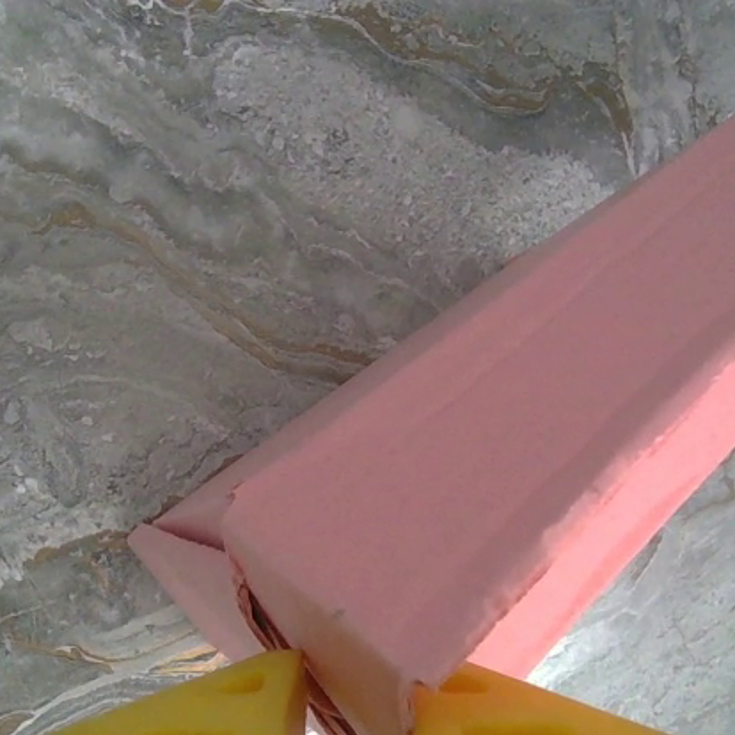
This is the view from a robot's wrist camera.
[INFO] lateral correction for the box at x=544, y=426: right
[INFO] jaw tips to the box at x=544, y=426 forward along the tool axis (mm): 11
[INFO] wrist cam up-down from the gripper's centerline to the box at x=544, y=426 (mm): 34 up
